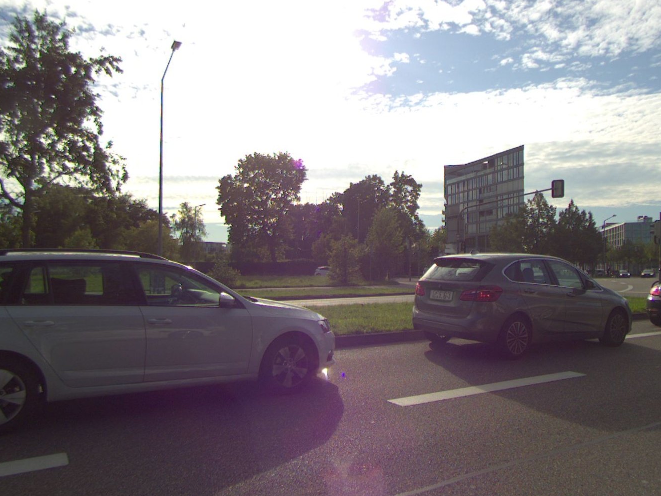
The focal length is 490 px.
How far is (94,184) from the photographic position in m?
21.3

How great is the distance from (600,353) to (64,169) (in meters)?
19.9

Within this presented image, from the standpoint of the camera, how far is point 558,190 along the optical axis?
28373 mm

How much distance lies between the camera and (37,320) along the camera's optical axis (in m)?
4.04

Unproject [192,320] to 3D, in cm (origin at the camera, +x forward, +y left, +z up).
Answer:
(474, 133, -67)

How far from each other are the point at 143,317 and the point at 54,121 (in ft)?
54.8

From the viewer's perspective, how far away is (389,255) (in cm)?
4188

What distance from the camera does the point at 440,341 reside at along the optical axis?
8.51 meters

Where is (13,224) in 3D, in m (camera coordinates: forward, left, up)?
(21.55, 14.02, 0.98)

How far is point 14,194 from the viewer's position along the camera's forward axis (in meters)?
20.8

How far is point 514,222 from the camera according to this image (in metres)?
79.9

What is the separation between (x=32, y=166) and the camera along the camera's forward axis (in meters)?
20.7

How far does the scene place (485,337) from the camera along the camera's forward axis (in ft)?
23.6

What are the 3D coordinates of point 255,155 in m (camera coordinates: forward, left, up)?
(79.76, 12.02, 14.39)

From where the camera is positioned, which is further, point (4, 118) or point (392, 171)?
point (392, 171)

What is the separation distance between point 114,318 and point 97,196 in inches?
716

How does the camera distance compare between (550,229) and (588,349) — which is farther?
(550,229)

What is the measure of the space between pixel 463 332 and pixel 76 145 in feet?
59.8

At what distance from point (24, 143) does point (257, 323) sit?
2057 cm

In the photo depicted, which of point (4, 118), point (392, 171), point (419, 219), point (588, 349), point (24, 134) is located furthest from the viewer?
point (392, 171)

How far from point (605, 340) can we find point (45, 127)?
834 inches

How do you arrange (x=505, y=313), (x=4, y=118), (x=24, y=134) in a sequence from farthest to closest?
(x=24, y=134), (x=4, y=118), (x=505, y=313)

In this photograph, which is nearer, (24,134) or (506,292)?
(506,292)
